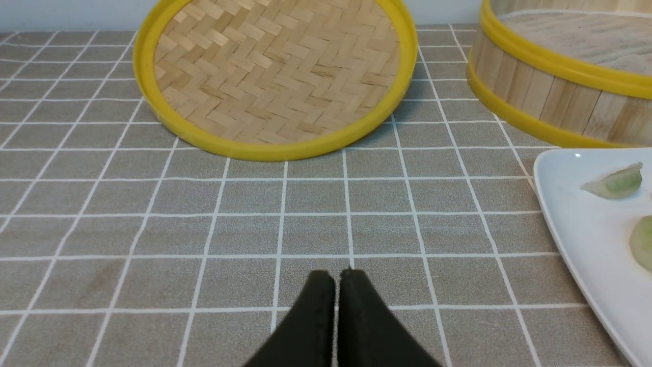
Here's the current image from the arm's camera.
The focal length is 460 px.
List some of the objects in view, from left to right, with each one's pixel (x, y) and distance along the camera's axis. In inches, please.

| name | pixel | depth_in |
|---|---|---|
| yellow woven bamboo lid | [257, 72] | 17.5 |
| bamboo steamer basket | [567, 100] | 14.4 |
| white plate | [591, 233] | 12.1 |
| green vegetable piece | [622, 184] | 13.1 |

